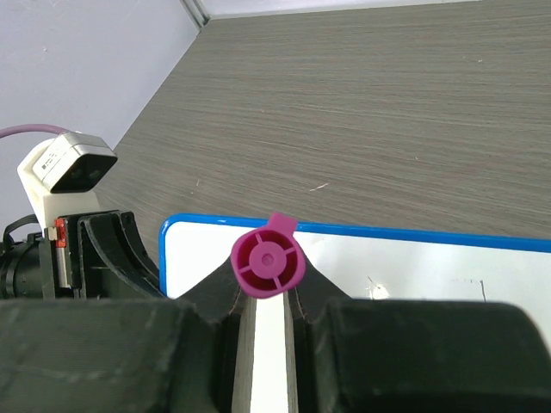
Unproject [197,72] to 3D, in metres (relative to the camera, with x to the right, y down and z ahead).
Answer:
(-0.147, -0.248, 0.623)

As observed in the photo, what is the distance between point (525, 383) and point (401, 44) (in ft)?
1.66

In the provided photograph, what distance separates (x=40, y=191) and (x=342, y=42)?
0.45m

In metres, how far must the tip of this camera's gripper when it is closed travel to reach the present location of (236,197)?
0.29

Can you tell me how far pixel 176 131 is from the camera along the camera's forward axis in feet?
1.84

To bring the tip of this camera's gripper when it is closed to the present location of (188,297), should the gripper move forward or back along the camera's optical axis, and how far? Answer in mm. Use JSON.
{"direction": "back", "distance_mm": 68}

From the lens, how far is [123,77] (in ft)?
2.13

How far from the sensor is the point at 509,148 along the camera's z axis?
0.33m

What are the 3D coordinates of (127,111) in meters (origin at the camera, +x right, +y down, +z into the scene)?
(-0.298, -0.189, 0.670)

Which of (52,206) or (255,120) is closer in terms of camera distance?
(52,206)

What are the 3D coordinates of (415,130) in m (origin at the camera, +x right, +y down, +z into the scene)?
(0.157, -0.086, 0.381)

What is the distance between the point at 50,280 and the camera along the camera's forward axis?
8.95 inches

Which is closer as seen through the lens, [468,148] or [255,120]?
[468,148]

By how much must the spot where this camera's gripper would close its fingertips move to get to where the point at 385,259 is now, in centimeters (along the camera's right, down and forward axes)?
(6.5, 1.3, 4.5)

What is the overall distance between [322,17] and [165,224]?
47.8cm

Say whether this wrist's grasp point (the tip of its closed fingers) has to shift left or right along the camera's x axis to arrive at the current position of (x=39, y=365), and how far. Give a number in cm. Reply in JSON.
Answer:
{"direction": "left", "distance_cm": 1.9}

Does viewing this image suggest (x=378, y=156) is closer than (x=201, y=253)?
No

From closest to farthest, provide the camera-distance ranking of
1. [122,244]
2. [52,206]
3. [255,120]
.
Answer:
1. [52,206]
2. [122,244]
3. [255,120]

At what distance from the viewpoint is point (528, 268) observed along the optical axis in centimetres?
16.8

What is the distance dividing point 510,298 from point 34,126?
0.39 meters

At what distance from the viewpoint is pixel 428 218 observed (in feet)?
1.07

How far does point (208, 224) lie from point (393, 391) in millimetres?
211

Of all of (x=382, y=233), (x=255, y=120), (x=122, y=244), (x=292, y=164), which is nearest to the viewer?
(x=382, y=233)

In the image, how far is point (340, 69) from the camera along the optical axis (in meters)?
0.48

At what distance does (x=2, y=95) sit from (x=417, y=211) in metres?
0.61

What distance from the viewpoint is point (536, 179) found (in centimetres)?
30.5

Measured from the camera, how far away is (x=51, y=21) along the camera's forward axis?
0.54 metres
